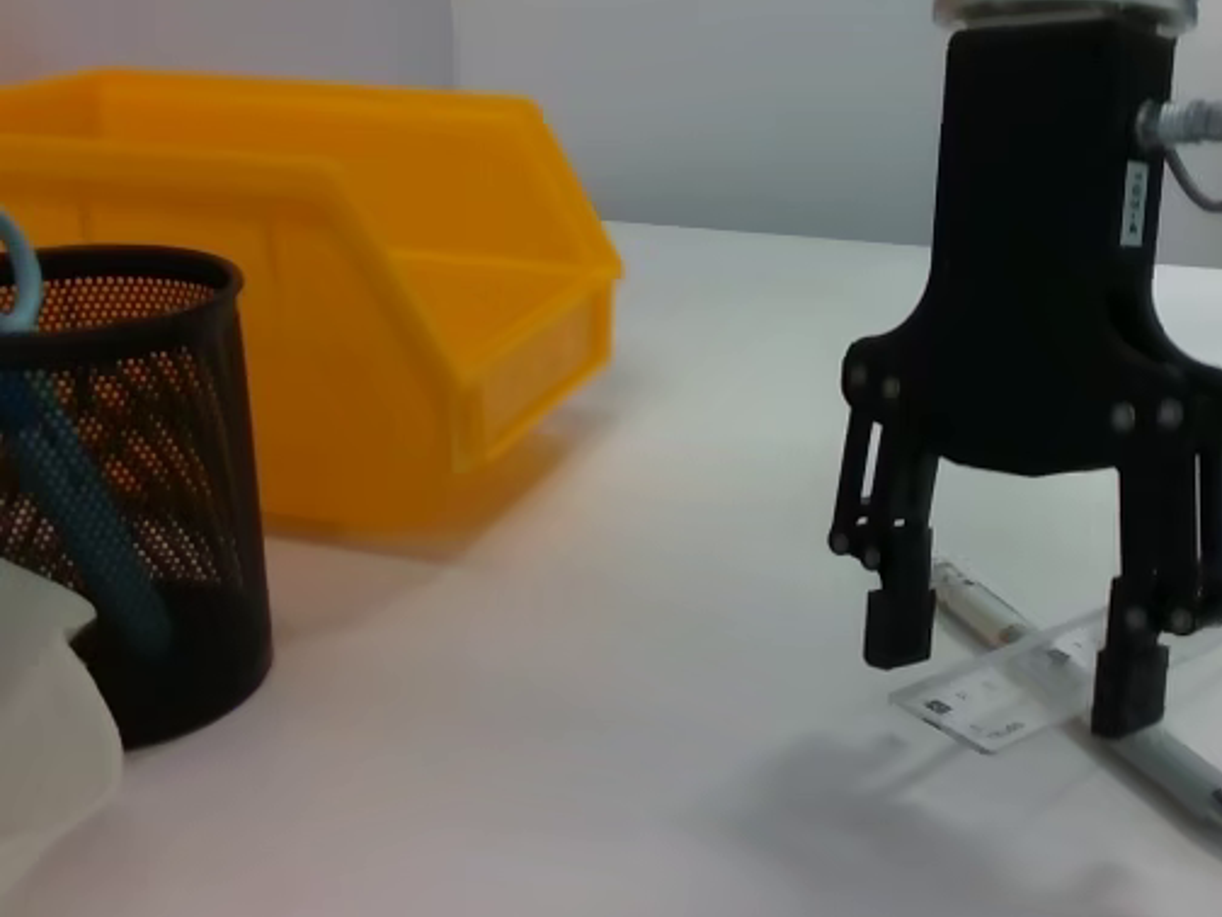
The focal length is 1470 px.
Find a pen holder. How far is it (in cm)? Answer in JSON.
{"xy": [127, 433], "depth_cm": 33.1}
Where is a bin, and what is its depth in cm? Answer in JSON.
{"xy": [418, 243], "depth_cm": 55.4}
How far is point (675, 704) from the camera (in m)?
0.376
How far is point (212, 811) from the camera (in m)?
0.330
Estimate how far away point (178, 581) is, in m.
0.349
